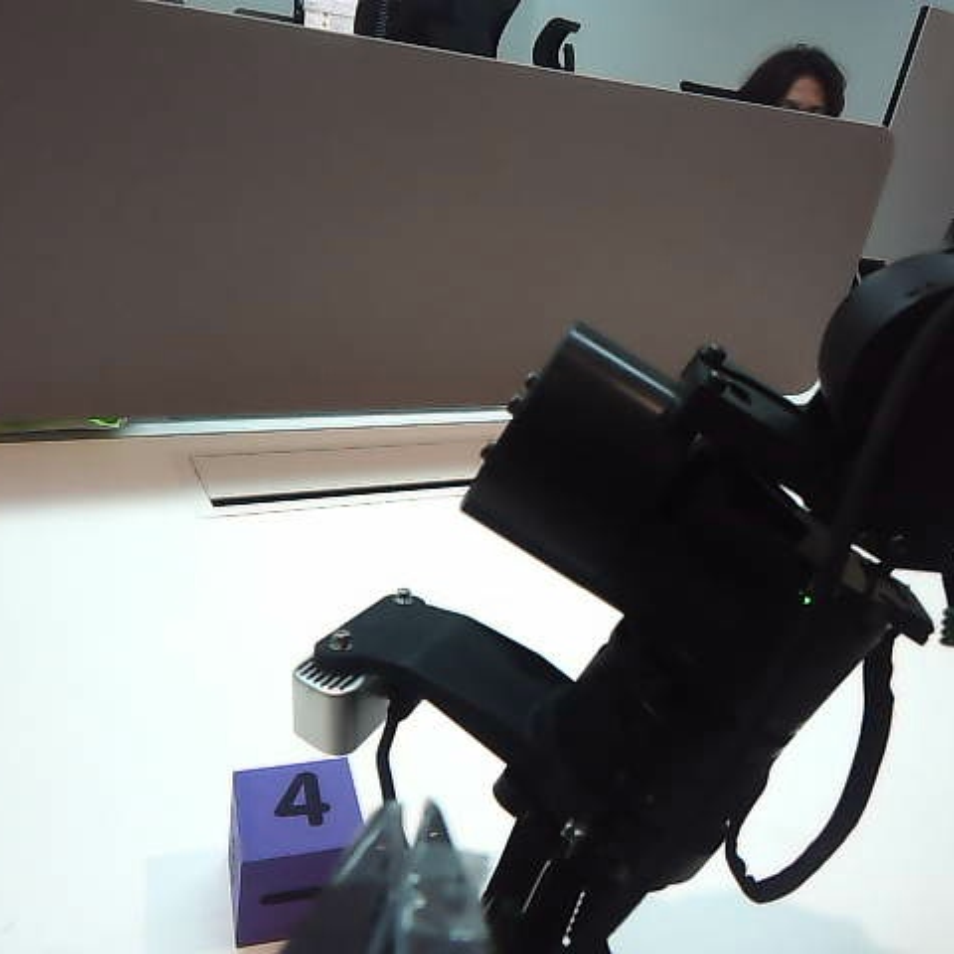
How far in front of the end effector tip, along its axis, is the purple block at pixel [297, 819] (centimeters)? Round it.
About 20cm.
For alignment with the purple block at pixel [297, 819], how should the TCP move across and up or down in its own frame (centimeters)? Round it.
Left 8cm, down 23cm.
